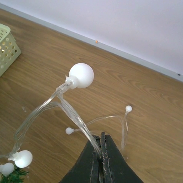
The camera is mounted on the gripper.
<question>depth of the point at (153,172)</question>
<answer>It's 11.8 inches away.</answer>
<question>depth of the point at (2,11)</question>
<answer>It's 22.4 inches away.</answer>
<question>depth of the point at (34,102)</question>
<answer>It's 15.4 inches away.</answer>
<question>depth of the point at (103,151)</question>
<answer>It's 2.7 inches away.</answer>
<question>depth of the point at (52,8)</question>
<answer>It's 18.7 inches away.</answer>
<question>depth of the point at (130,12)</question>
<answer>It's 13.3 inches away.</answer>
